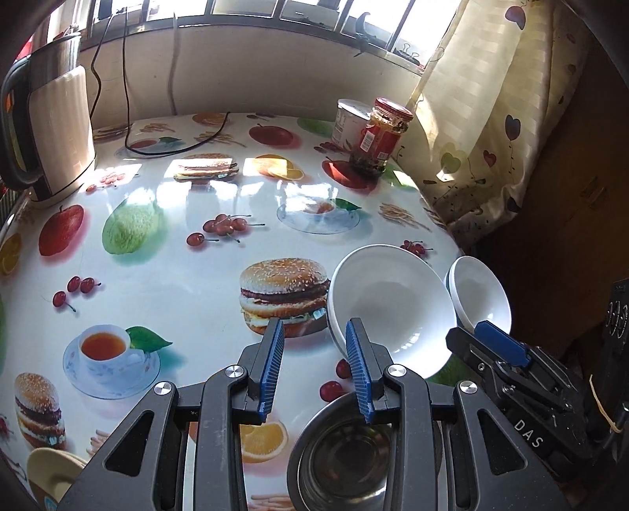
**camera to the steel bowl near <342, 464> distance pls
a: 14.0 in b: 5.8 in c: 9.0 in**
b

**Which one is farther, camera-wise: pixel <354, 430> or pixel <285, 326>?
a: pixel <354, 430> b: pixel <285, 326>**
b

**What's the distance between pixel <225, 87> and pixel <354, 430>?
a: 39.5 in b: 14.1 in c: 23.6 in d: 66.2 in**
c

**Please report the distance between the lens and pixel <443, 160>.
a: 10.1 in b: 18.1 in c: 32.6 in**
b

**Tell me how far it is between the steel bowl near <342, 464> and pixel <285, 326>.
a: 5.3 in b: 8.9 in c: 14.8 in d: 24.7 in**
a

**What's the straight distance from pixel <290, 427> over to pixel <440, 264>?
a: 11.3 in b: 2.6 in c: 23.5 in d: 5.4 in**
a

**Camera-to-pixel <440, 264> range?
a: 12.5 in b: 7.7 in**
a

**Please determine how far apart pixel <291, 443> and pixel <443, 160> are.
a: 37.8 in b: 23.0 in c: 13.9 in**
b

